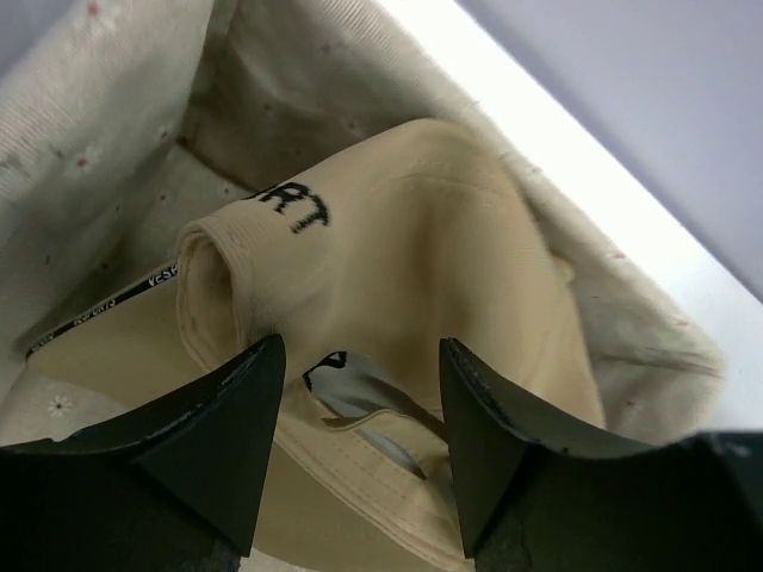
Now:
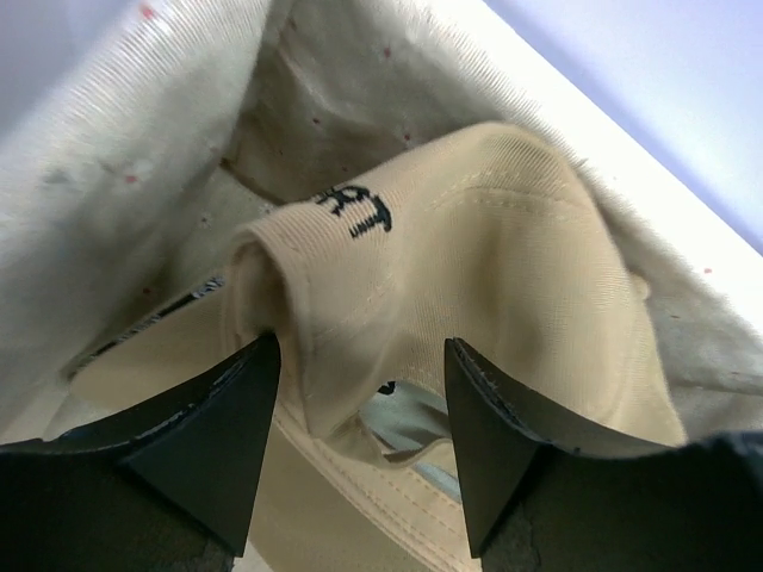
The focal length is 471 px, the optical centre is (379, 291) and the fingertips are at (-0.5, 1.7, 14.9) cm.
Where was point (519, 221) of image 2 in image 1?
[450, 206]
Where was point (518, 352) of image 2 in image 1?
[450, 325]
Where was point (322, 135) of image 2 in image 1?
[273, 120]
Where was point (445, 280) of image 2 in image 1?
[386, 259]
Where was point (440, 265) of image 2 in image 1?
[380, 245]
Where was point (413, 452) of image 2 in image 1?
[356, 418]
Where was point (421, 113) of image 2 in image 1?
[362, 106]
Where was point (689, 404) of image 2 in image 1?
[611, 376]
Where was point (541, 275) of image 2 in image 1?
[470, 257]
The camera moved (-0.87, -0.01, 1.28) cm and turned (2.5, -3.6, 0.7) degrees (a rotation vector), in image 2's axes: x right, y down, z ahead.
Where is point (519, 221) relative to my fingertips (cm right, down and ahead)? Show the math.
Same point in image 1: (450, 206)
Lens distortion: small
Without the rotation = (450, 206) rotated by (-2.5, 3.6, -0.7) degrees = (479, 225)
Shift in x = 479 - 519 = -40 px
Pixels from centre = 479 - 379 = 100 px
Depth = (focal length * move right - pixels from centre * move ahead) / shift = (471 * (-0.87) - 100 * 1.28) / (-40) = (-409.77 - 128) / (-40) = -537.77 / (-40) = 13.4 cm
Right of the camera = (x - centre x) * depth / focal length = (519 - 379) * 13.4 / 471 = 4.0 cm
Down from the camera = (y - centre y) * depth / focal length = (221 - 291) * 13.4 / 471 = -2.0 cm
Offset = (right, down, depth) - fingertips = (4.0, -2.0, 13.4) - (-0.5, 1.7, 14.9) = (4.5, -3.7, -1.5) cm
Is that point where the fingertips would close? no
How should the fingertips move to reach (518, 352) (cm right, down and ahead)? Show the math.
Same point in image 1: (450, 325)
Lens distortion: small
Without the rotation = (450, 325) rotated by (-2.5, 3.6, -0.7) degrees = (482, 345)
Shift in x = 482 - 518 = -36 px
Pixels from centre = 482 - 379 = 103 px
Depth = (focal length * move right - pixels from centre * move ahead) / shift = (471 * (-0.87) - 103 * 1.28) / (-36) = (-409.77 - 131.84) / (-36) = -541.61 / (-36) = 15.0 cm
Right of the camera = (x - centre x) * depth / focal length = (518 - 379) * 15.0 / 471 = 4.4 cm
Down from the camera = (y - centre y) * depth / focal length = (352 - 291) * 15.0 / 471 = 1.9 cm
Offset = (right, down, depth) - fingertips = (4.4, 1.9, 15.0) - (-0.5, 1.7, 14.9) = (4.9, 0.2, 0.1) cm
Is that point where the fingertips would close? maybe
